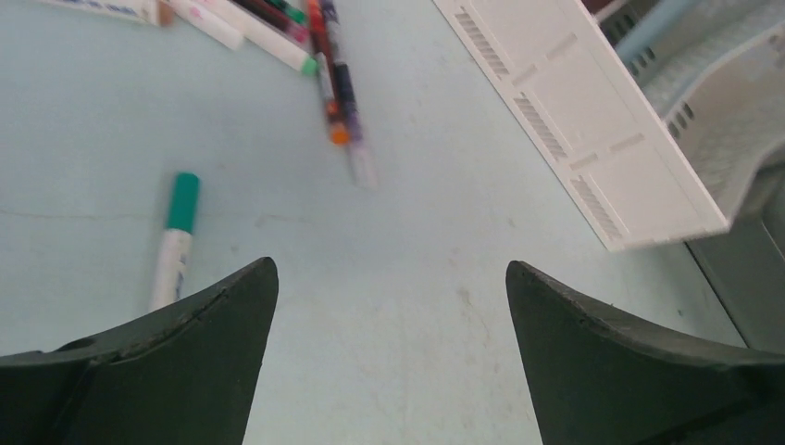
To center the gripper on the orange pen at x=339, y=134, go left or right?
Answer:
left
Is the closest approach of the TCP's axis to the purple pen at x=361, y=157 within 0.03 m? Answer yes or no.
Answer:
No
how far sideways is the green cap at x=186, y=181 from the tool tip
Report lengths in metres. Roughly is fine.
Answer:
left by 0.10
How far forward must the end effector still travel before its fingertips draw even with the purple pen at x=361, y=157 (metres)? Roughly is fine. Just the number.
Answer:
0.11
